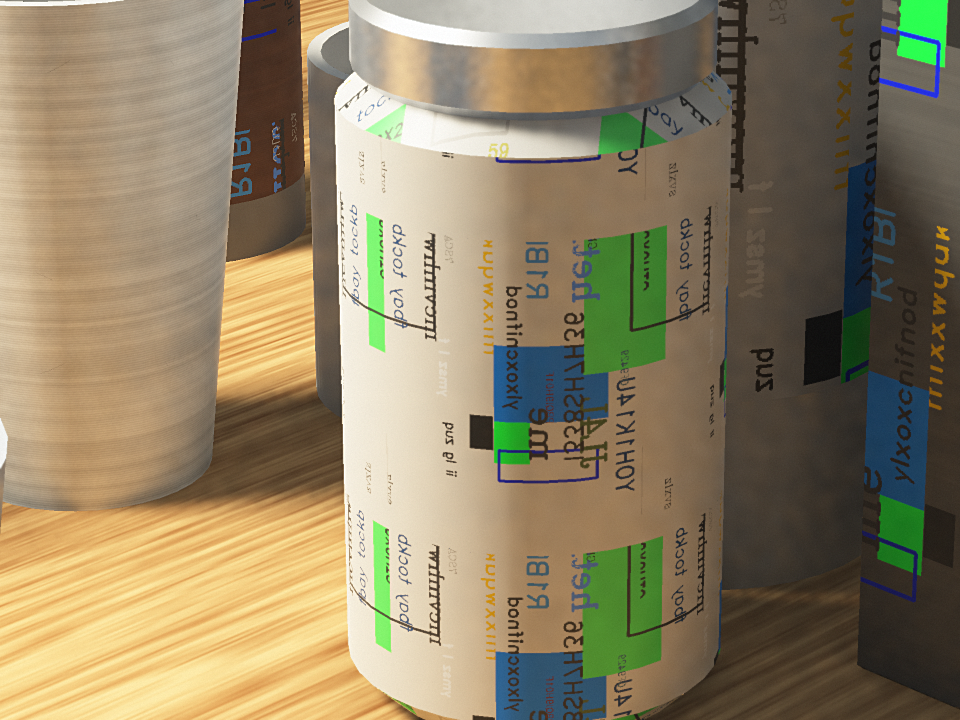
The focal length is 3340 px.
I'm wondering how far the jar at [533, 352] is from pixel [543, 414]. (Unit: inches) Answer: 0.5
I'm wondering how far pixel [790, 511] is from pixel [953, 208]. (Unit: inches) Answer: 3.8
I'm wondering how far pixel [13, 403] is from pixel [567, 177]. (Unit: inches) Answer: 6.9
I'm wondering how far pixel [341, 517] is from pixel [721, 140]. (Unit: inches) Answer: 6.0
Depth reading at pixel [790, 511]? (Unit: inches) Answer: 25.8
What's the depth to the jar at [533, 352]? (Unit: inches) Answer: 22.3
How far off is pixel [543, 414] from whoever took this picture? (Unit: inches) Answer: 22.5
